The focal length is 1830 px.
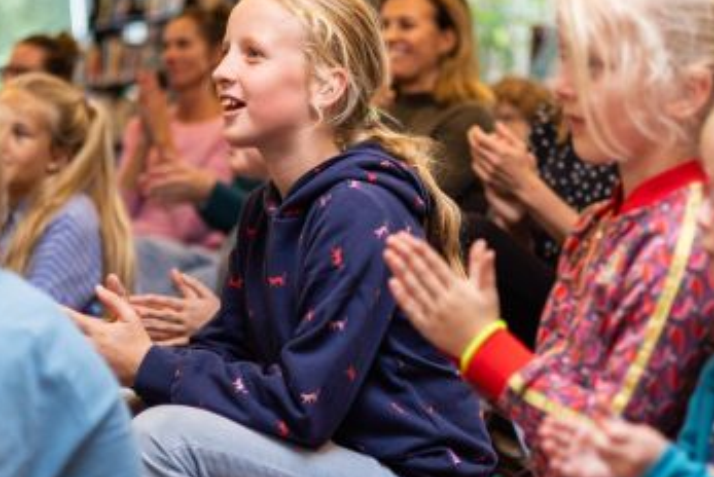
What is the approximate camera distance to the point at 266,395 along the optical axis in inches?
111

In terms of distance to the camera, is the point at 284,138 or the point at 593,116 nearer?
the point at 593,116

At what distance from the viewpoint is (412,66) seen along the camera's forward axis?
550 cm

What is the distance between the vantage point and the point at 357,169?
2922 millimetres

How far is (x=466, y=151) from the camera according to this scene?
513cm

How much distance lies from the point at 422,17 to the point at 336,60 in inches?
99.1

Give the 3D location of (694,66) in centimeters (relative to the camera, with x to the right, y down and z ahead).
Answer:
(39, -20, 217)

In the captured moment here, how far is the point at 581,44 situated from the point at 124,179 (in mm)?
4295

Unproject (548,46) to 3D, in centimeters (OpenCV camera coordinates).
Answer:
(85, -86, 825)

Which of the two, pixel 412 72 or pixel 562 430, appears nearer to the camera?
pixel 562 430

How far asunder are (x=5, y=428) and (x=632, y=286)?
737 mm

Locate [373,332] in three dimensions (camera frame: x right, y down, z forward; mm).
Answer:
(25, 143, 2793)

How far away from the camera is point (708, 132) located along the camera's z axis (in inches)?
77.1

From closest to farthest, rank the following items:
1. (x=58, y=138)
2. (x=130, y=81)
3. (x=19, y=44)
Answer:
(x=58, y=138)
(x=19, y=44)
(x=130, y=81)

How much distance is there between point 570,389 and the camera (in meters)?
2.04

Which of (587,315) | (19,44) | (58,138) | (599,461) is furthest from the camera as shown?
(19,44)

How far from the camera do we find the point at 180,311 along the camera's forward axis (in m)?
3.39

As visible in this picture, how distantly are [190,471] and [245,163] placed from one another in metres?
2.02

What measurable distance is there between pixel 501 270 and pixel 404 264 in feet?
6.39

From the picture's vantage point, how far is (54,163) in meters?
4.82

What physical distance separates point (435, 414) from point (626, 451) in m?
1.12

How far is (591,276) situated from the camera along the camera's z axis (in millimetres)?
2161

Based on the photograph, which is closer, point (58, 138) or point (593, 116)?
point (593, 116)
